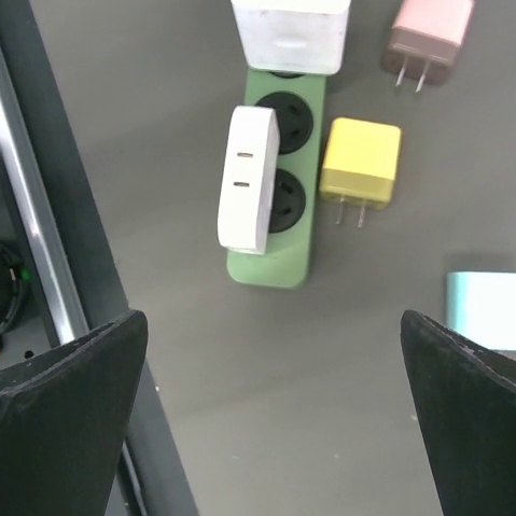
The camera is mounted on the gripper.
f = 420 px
Look at the white square plug at column 292, row 27: is the pink two-pronged plug at column 430, row 32 to its left or its right in the photo?
Answer:
Right.
In the photo, is the green socket strip at column 272, row 267 right or left of the pink two-pronged plug at column 430, row 32?
Answer:
Left.
To drag the white square plug at column 292, row 27 across to the green socket strip at column 272, row 267, does it go up or down in the image?
Answer:
Down.
Assuming the green socket strip at column 272, row 267 stays put, should the pink two-pronged plug at column 430, row 32 be carried down or up in the picture to reach it?
Answer:
Down.
